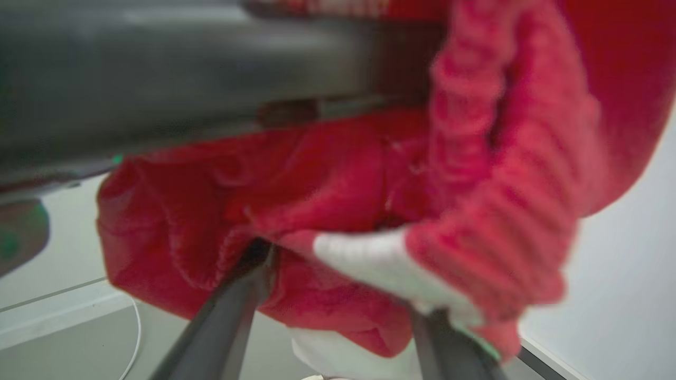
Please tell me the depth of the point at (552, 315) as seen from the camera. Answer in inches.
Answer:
22.3in
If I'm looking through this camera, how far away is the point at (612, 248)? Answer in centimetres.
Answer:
44.7cm
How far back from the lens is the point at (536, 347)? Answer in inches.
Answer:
23.9in
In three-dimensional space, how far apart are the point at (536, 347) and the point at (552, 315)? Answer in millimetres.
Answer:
102mm
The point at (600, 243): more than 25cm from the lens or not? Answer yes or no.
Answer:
yes
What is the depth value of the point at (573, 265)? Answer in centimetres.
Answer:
50.4cm
